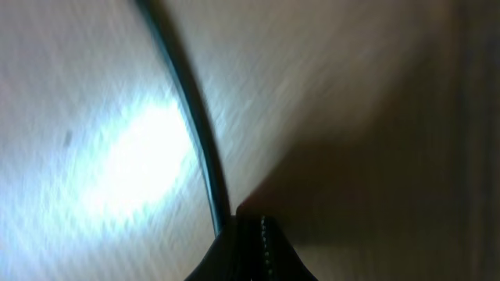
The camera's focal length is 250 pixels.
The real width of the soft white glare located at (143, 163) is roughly 1.0 inches.
